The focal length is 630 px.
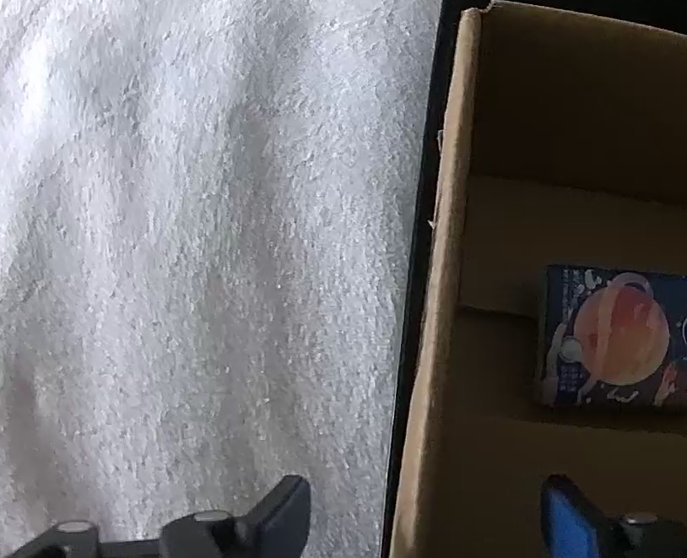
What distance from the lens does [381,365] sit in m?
0.247

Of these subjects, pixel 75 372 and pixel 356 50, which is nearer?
pixel 75 372

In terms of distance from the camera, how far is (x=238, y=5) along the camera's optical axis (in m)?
0.378

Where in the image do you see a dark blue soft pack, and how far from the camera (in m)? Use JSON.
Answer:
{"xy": [630, 338], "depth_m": 0.205}

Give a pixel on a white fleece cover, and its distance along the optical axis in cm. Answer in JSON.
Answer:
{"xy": [98, 199], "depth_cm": 31.2}

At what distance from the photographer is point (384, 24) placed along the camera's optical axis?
345 mm

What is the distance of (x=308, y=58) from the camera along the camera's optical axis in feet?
1.122

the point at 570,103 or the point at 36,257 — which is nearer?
the point at 570,103

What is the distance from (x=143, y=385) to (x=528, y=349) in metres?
0.159

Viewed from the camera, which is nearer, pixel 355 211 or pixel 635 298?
pixel 635 298

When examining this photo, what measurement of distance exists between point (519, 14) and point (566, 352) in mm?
118

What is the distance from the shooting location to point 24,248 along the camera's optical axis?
1.006ft

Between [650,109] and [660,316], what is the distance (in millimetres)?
80

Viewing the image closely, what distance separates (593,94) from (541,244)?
2.59 inches

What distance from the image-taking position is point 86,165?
32.6 cm

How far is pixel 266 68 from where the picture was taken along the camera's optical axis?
1.115ft

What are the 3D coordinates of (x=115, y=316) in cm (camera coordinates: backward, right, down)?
(-27.6, -10.6, 1.6)

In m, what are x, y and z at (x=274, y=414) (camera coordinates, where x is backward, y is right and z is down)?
(-0.245, -0.028, 0.053)

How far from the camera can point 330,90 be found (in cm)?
32.5
